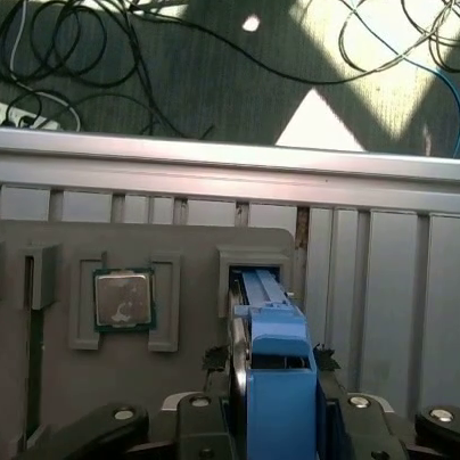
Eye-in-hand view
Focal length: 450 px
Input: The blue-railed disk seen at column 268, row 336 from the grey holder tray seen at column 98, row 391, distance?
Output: 191 mm
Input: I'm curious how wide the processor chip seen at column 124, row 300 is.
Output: 35 mm
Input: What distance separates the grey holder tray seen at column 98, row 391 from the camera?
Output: 278 mm
